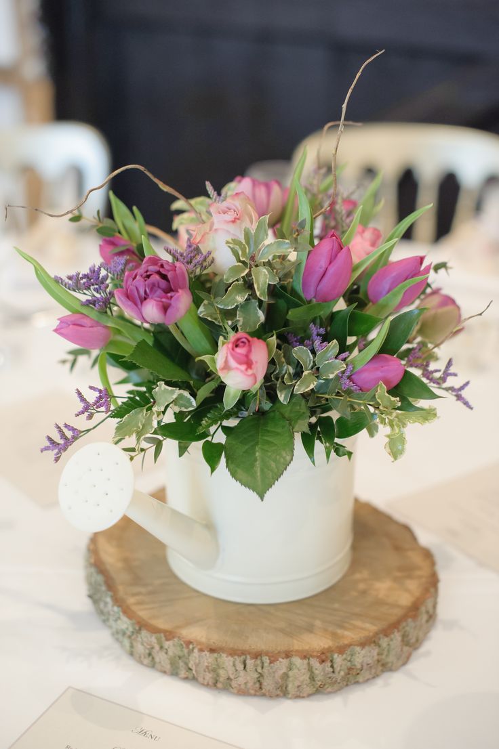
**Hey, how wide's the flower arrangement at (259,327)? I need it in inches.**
Close to 11.0 in.

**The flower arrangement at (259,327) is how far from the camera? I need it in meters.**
Approximately 0.797 m.

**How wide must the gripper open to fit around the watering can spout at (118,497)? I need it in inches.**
Approximately 1.9 in.

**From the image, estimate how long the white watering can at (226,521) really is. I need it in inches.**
My estimate is 8.5 in.

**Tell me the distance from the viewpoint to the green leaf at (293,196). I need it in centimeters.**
Looks like 87.0 cm.

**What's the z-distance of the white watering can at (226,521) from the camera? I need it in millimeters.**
Its depth is about 841 mm.

